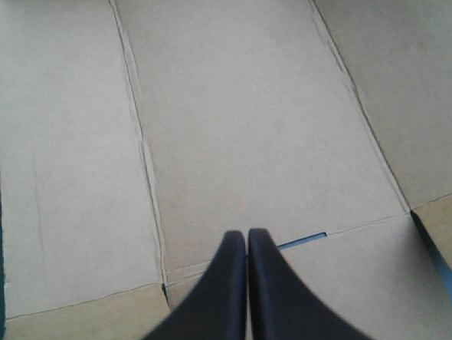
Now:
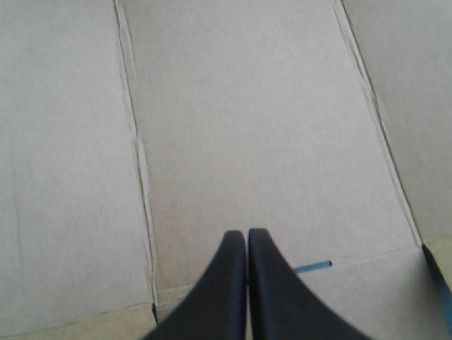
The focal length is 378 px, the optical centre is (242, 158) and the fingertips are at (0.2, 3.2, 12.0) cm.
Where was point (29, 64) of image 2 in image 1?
[47, 85]
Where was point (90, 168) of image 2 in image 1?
[101, 168]
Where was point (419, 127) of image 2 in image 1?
[397, 108]
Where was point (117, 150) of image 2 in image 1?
[125, 152]
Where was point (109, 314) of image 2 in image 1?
[122, 292]
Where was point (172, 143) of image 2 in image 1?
[174, 142]
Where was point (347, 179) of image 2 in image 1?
[335, 160]
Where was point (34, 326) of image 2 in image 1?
[54, 305]
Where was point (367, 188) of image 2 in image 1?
[354, 165]
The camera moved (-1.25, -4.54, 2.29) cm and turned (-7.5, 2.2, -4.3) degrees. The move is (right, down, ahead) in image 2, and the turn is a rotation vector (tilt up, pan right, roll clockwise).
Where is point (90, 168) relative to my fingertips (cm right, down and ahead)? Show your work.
Match in image 1: (101, 168)
Lens distortion: small
Corrected for the turn = (101, 168) rotated by (7.5, -2.2, 4.3) degrees = (85, 107)
Disparity in y = 107 - 168 = -61 px
Pixels from centre = 107 - 158 = -51 px
Depth = (focal length * move down - pixels from centre * move ahead) / disparity = (378 * (-4.54) - (-51) * 2.29) / (-61) = (-1716.12 - (-116.79)) / (-61) = -1599.33 / (-61) = 26.2 cm
Right of the camera = (x - centre x) * depth / focal length = (90 - 242) * 26.2 / 378 = -10.5 cm
Down from the camera = (y - centre y) * depth / focal length = (168 - 158) * 26.2 / 378 = 0.7 cm
From the fingertips = (right, down, depth) - fingertips = (-10.5, 0.7, 26.2) - (0.2, 3.2, 12.0) = (-10.7, -2.5, 14.2) cm
Between the fingers? no
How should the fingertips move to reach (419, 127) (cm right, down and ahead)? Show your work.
Match in image 1: (397, 108)
Lens distortion: small
Corrected for the turn = (397, 108) rotated by (7.5, -2.2, 4.3) degrees = (389, 69)
Disparity in y = 69 - 127 = -58 px
Pixels from centre = 69 - 158 = -89 px
Depth = (focal length * move down - pixels from centre * move ahead) / disparity = (378 * (-4.54) - (-89) * 2.29) / (-58) = (-1716.12 - (-203.81)) / (-58) = -1512.31 / (-58) = 26.1 cm
Right of the camera = (x - centre x) * depth / focal length = (419 - 242) * 26.1 / 378 = 12.2 cm
Down from the camera = (y - centre y) * depth / focal length = (127 - 158) * 26.1 / 378 = -2.1 cm
From the fingertips = (right, down, depth) - fingertips = (12.2, -2.1, 26.1) - (0.2, 3.2, 12.0) = (12.0, -5.3, 14.1) cm
Between the fingers? no
